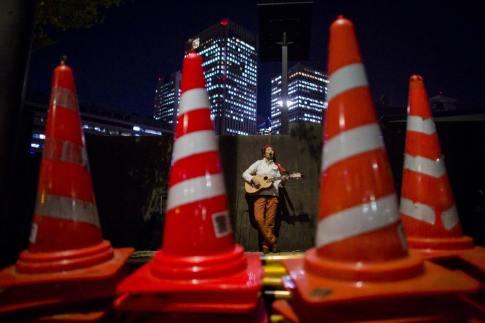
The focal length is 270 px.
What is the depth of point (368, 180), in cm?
156.7
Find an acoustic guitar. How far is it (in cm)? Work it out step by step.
Position in the image: (267, 182)
Opposite edges: (246, 189), (302, 173)
Apparent size = sqrt((302 - 246)**2 + (189 - 173)**2) = 58 px
Physical size ~ 91.7 cm
Distance = focal length * physical size / apparent size = 270 * 91.7 / 58 = 426.9 cm
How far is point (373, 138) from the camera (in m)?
1.61
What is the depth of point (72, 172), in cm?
190.8
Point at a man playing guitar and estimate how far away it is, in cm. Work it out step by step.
Position in the image: (266, 194)
Opposite edges: (265, 146), (267, 252)
Apparent size = sqrt((267 - 265)**2 + (252 - 146)**2) = 106 px
Physical size ~ 164.7 cm
Distance = focal length * physical size / apparent size = 270 * 164.7 / 106 = 419.5 cm
